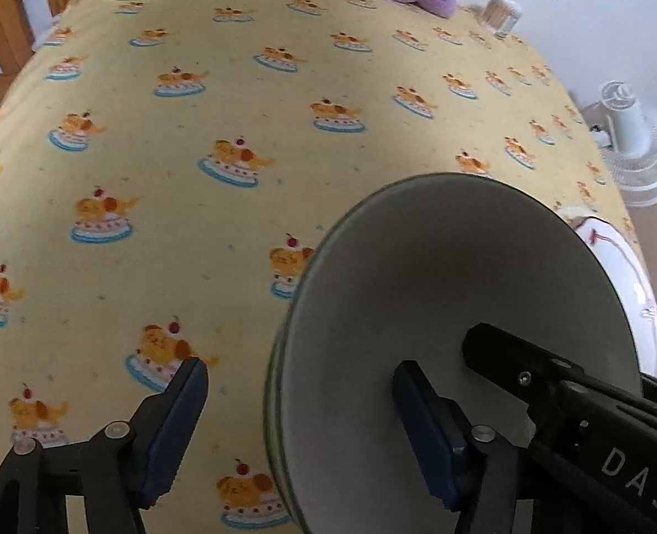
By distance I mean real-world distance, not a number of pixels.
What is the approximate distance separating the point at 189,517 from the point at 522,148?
381 millimetres

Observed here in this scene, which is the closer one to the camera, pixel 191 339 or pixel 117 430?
pixel 117 430

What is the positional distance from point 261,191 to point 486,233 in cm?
12.5

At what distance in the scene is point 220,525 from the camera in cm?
11.8

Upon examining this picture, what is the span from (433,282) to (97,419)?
155 millimetres

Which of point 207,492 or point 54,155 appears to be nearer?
point 207,492

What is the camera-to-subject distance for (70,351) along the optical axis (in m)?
0.13

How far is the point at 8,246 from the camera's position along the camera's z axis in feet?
0.43

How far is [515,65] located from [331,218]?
1.379 feet

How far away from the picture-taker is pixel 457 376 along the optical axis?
120 mm

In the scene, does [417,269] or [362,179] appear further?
[362,179]

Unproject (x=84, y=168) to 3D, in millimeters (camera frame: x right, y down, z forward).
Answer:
(-145, -61, 160)

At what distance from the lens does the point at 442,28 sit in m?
0.35

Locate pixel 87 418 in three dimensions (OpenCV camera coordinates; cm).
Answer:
(-11.1, 7.1, 11.8)

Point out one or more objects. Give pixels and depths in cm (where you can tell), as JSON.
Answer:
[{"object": "white plate", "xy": [629, 275]}, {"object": "tablecloth", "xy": [240, 108], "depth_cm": 20.5}]

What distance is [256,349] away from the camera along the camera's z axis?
0.508 feet

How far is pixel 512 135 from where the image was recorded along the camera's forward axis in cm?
28.5

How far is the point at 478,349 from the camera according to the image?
0.12 meters
